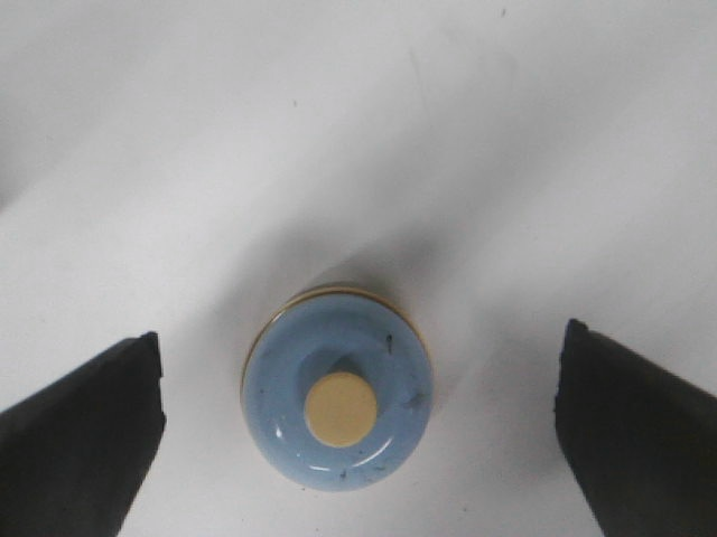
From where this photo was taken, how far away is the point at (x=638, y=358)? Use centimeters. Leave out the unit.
8.6
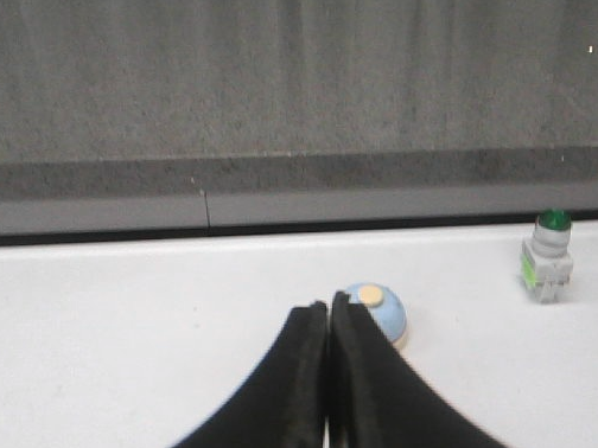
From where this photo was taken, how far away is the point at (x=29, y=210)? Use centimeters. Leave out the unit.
55.9
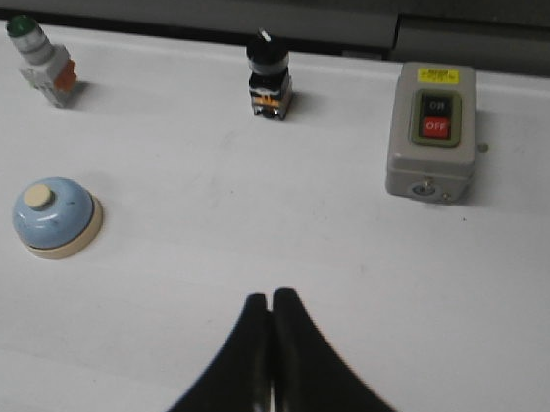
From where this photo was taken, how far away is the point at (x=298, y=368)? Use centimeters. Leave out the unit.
7.9
